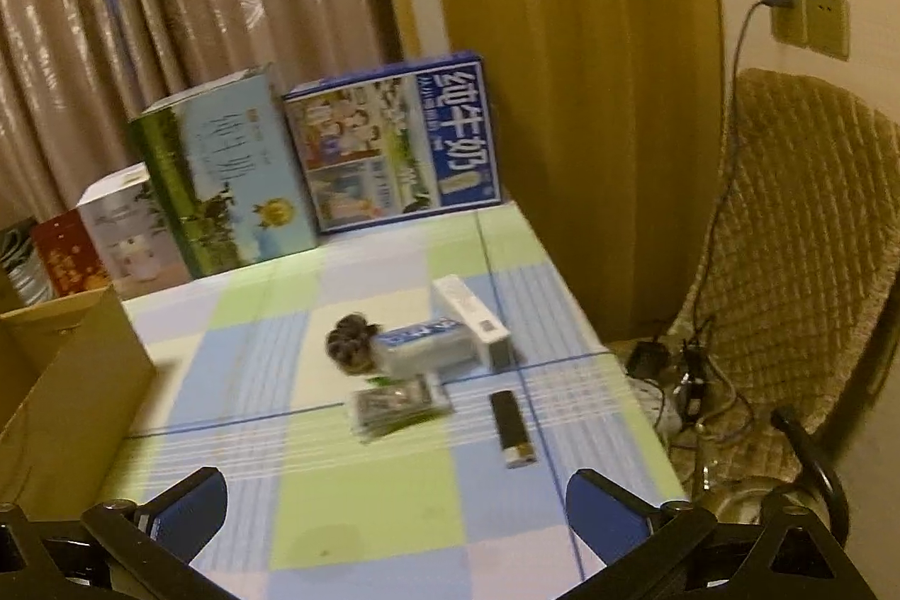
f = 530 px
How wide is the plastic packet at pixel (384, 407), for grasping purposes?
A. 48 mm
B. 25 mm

A

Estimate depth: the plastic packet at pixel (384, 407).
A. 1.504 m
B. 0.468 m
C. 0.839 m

B

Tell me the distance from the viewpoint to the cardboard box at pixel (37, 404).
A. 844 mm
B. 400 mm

B

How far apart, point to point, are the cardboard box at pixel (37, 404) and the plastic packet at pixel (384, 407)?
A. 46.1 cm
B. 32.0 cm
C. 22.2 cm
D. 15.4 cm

B

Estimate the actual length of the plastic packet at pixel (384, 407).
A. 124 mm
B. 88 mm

B

